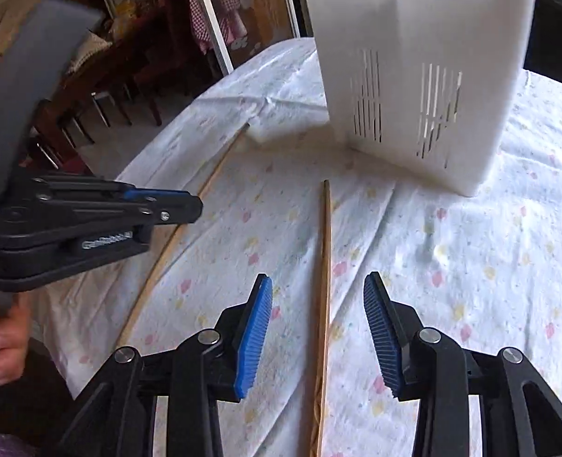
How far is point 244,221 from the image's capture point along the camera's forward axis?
0.217 meters

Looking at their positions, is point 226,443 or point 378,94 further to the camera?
point 378,94

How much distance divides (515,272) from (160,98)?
275.2 cm

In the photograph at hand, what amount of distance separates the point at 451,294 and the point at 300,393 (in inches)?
4.06

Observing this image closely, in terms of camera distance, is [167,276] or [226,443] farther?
[167,276]

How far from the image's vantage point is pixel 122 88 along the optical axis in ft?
7.767

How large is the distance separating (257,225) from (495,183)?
187 millimetres

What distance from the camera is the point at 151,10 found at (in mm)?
1512

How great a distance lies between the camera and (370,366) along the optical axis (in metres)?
0.136

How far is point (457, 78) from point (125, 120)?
8.969ft

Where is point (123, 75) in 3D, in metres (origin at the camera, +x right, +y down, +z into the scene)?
(-1.367, -1.243, 1.901)

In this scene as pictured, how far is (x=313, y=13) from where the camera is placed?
0.481ft

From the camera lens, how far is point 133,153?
1800mm

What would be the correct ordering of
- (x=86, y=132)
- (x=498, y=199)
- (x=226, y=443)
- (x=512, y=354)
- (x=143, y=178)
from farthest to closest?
(x=86, y=132), (x=143, y=178), (x=498, y=199), (x=226, y=443), (x=512, y=354)

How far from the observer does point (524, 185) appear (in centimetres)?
16.3

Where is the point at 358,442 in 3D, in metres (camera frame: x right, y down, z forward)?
(0.036, 0.111, 0.113)

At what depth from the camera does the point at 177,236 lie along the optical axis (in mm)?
227

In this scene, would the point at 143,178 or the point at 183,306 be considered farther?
the point at 143,178

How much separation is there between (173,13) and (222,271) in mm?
1678

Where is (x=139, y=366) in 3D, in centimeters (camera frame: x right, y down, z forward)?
(-4.2, 4.0, 6.9)

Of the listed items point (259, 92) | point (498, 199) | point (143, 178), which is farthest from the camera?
point (259, 92)

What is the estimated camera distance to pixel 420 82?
135mm

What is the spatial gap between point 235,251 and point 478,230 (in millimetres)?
170
